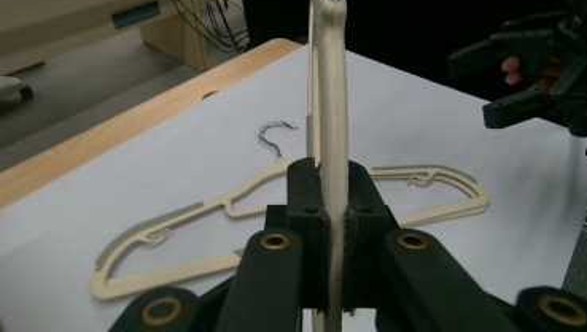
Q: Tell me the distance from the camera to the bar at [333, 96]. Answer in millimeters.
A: 78 millimetres
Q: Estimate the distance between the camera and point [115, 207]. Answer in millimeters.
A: 386 millimetres
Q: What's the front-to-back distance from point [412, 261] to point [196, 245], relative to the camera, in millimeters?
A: 285 millimetres
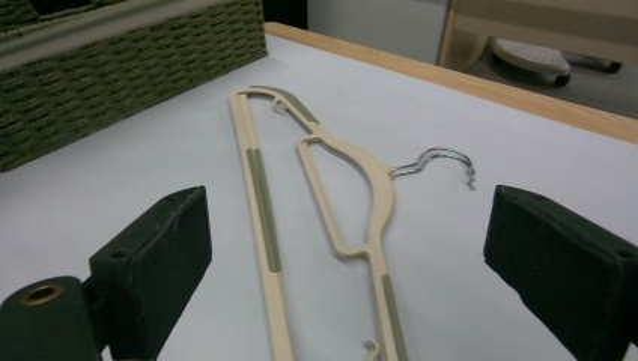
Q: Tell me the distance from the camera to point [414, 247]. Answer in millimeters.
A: 250 millimetres
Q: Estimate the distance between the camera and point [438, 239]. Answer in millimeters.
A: 253 millimetres
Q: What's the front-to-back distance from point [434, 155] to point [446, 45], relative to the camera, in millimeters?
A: 1095 millimetres
